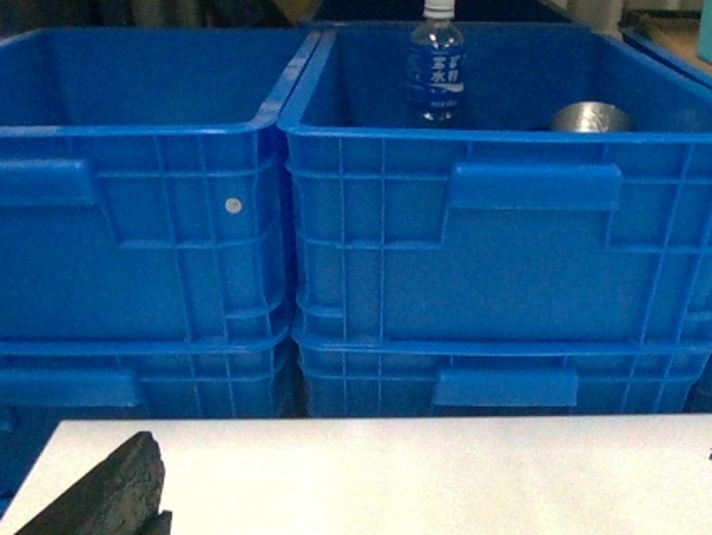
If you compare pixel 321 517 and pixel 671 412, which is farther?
pixel 671 412

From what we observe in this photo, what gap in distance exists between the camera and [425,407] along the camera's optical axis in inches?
19.96

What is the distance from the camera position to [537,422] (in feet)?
1.577

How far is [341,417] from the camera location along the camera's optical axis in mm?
518

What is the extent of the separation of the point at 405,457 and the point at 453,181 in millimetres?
188

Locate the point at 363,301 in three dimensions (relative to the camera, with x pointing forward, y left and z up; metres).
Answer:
(0.466, -0.005, -0.024)

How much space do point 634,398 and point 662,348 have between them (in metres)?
0.051

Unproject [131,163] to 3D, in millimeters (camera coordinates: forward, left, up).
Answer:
(416, 134, 62)

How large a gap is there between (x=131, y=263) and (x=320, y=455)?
7.05 inches

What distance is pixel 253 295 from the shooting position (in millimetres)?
463

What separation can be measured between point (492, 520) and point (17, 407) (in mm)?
359

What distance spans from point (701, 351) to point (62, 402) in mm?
461

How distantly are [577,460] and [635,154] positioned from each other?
205 mm

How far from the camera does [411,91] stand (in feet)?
2.374

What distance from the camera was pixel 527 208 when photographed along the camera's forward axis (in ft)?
1.347

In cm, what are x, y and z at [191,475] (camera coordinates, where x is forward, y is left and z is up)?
(43.8, 10.7, -13.6)

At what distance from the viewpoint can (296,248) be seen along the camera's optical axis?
0.504 m

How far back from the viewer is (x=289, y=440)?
1.532 ft

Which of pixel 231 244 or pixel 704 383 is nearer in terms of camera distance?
pixel 231 244

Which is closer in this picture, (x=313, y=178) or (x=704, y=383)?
(x=313, y=178)

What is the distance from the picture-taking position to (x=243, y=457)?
0.454 m
